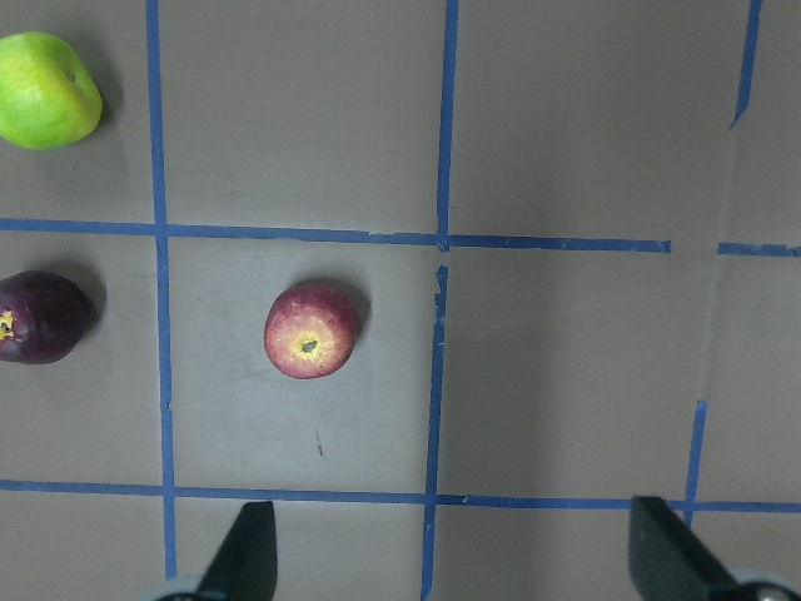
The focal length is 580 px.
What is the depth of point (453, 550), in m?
0.546
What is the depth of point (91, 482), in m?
0.534
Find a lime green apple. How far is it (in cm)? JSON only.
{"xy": [48, 89], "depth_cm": 40.9}
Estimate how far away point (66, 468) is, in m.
0.531
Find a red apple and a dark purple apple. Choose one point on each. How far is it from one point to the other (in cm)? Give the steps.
Red apple: pixel (311, 331), depth: about 44.5 cm
Dark purple apple: pixel (40, 316), depth: about 44.0 cm
Gap across the image: about 20.5 cm
Depth gap = 44.5 - 44.0 = 0.5 cm
Distance = sqrt(gap across the image^2 + depth gap^2) = sqrt(20.5^2 + 0.5^2) = 20.5 cm
